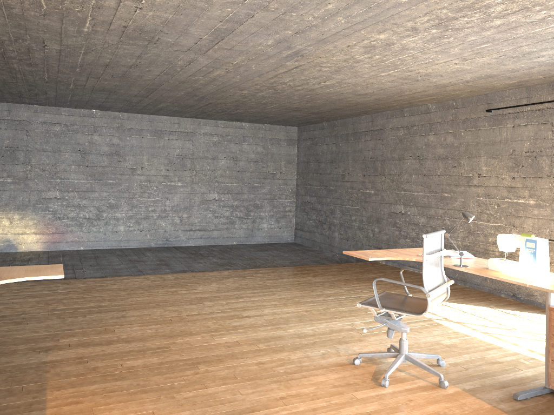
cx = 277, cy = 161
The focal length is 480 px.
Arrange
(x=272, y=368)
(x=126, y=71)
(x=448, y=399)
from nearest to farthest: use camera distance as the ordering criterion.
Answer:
1. (x=448, y=399)
2. (x=272, y=368)
3. (x=126, y=71)

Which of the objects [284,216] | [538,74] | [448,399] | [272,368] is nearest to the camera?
[448,399]

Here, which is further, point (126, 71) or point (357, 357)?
point (126, 71)

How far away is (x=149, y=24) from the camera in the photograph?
371 centimetres

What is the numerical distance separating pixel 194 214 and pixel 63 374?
6564 mm

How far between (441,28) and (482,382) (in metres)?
2.54

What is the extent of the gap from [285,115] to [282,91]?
2423 mm

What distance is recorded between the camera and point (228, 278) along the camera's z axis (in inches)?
249

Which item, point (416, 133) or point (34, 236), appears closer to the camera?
point (416, 133)

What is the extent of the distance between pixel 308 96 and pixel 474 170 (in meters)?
2.43

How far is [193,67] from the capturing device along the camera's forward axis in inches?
202

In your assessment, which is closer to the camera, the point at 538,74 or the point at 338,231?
the point at 538,74

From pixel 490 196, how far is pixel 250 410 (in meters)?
4.41

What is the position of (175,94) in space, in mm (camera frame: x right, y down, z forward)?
(-1462, -965, 6883)

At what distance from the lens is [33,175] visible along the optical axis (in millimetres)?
8490

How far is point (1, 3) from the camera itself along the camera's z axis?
334cm

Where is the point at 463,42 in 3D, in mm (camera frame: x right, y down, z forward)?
(1534, -976, 3919)

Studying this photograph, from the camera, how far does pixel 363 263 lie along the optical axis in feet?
25.6

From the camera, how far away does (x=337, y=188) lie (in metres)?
9.19

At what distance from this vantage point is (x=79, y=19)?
3627 mm

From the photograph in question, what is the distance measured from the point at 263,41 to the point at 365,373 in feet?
8.93

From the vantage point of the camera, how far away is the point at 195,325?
4309mm

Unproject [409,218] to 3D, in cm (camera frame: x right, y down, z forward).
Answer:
(204, 88, 732)
